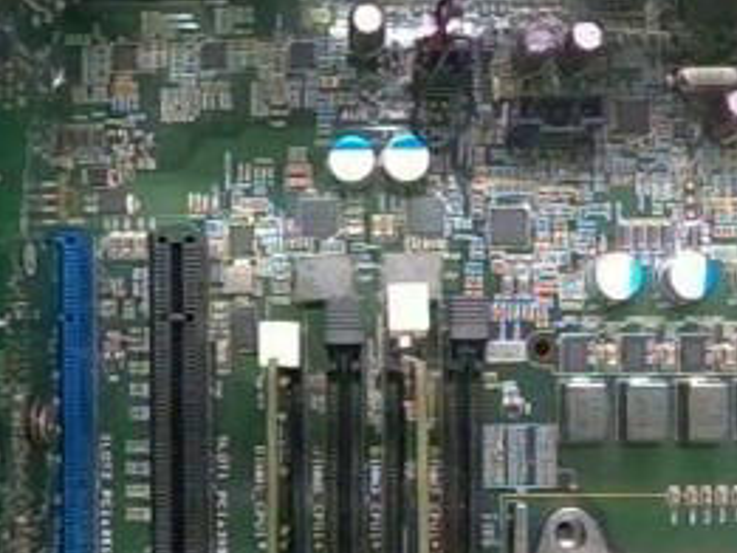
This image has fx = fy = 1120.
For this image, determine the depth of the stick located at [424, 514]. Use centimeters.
19.2 cm

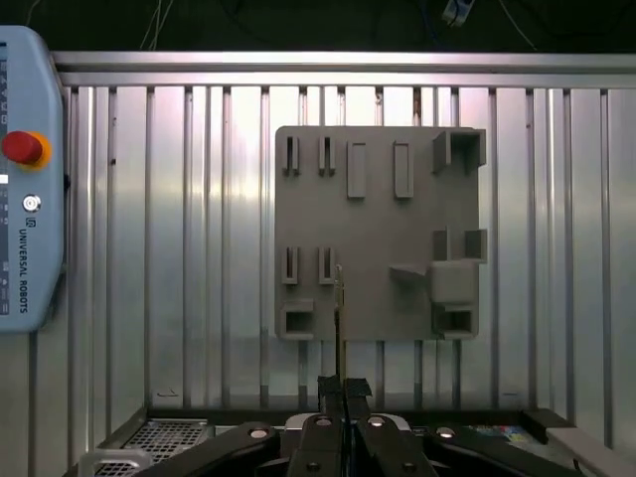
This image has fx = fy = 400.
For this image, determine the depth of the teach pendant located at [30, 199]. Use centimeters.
36.9 cm

